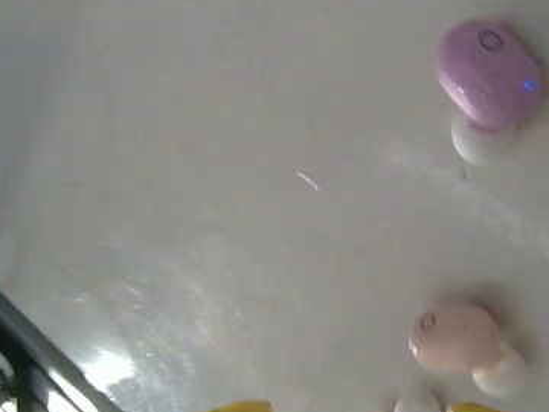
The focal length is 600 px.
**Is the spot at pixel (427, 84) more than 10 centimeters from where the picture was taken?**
Yes.

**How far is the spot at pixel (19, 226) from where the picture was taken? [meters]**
0.282 meters.

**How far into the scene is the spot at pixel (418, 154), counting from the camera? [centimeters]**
13.3 centimeters.

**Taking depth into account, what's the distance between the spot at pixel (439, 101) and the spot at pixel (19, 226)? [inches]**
8.6 inches.

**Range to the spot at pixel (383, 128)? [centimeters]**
13.7 centimeters.

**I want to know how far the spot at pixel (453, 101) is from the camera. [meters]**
0.112 meters.

